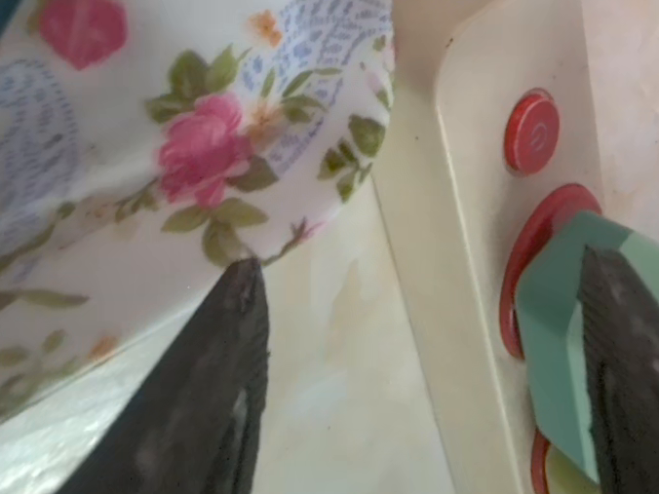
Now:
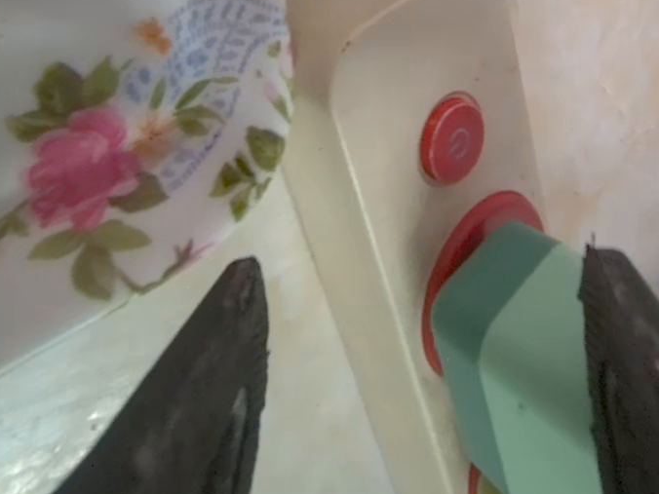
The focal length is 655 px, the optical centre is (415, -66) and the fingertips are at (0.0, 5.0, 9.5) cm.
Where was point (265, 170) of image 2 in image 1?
[367, 156]
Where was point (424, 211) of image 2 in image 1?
[506, 199]
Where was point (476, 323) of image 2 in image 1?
[560, 303]
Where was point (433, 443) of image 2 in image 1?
[503, 419]
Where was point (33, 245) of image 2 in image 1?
[165, 218]
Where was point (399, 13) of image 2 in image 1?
[496, 12]
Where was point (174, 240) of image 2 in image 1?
[288, 218]
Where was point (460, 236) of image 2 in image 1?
[535, 224]
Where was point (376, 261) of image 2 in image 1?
[464, 244]
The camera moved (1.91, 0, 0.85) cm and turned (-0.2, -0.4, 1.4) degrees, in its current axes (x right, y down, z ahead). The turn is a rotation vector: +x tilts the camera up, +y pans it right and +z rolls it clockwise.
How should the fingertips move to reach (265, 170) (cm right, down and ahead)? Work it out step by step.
In image 1: (367, 156)
Lens distortion: small
Corrected for the turn = (367, 156) rotated by (0.2, 0.4, -1.4) degrees = (377, 154)
Parallax in x = 377 − 265 = 112 px
Pixels from centre = 377 − 415 = -38 px
Depth = (focal length × move right − pixels from centre × move ahead) ÷ parallax = (655 × 1.91 − (-38) × 0.85) ÷ 112 = (1251.05 − (-32.3)) ÷ 112 = 1283.35 ÷ 112 = 11.5 cm
Right of the camera ≈ -2.6 cm
Down from the camera ≈ 3.9 cm
Offset = (right, down, depth) − fingertips = (-2.6, 3.9, 11.5) − (0.0, 5.0, 9.5) = (-2.6, -1.1, 2.0) cm
Between the fingers? no
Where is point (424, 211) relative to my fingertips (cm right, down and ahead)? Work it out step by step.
In image 1: (506, 199)
Lens distortion: small
Corrected for the turn = (506, 199) rotated by (0.2, 0.4, -1.4) degrees = (517, 194)
Parallax in x = 517 − 424 = 93 px
Pixels from centre = 517 − 415 = 102 px
Depth = (focal length × move right − pixels from centre × move ahead) ÷ parallax = (655 × 1.91 − 102 × 0.85) ÷ 93 = (1251.05 − 86.7) ÷ 93 = 1164.35 ÷ 93 = 12.5 cm
Right of the camera ≈ 0.2 cm
Down from the camera ≈ 5.0 cm
Offset = (right, down, depth) − fingertips = (0.2, 5.0, 12.5) − (0.0, 5.0, 9.5) = (0.2, 0.0, 3.0) cm
Between the fingers? no
